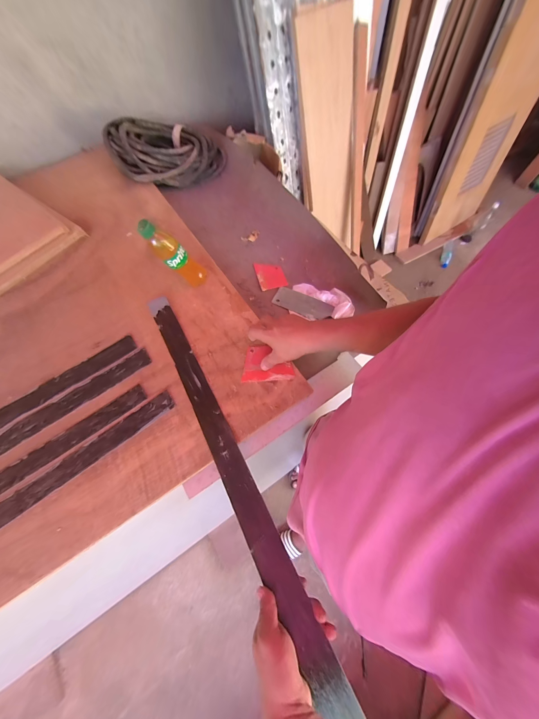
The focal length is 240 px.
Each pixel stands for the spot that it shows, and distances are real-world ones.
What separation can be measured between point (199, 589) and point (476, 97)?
2.65m

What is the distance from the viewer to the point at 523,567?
0.13 m

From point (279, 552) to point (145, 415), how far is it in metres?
0.35

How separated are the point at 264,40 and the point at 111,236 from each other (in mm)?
764

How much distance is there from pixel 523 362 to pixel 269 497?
1.23 metres

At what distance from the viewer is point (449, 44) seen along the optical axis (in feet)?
3.60

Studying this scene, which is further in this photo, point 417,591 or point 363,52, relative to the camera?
point 363,52

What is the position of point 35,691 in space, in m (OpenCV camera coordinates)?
(-0.886, 1.255, 0.904)

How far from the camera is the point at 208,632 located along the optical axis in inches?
39.39

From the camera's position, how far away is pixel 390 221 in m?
1.66

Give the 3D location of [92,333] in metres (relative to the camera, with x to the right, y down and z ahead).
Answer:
(-0.424, -0.062, 0.572)

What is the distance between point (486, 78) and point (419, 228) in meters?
0.78

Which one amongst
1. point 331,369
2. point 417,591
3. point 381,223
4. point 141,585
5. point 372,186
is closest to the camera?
point 417,591

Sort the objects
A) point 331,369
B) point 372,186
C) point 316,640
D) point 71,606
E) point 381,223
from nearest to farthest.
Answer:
point 316,640, point 331,369, point 71,606, point 372,186, point 381,223

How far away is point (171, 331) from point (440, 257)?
6.478 feet

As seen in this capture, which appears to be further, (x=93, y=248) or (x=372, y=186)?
(x=372, y=186)

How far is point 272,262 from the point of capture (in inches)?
27.91

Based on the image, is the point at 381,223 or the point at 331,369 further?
the point at 381,223

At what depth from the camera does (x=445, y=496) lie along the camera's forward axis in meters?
0.18

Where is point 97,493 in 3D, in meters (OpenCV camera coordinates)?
(-0.312, 0.244, 0.435)

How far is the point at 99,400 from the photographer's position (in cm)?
50.5

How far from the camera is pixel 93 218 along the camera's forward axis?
73.8 cm

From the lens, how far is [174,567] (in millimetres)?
1074
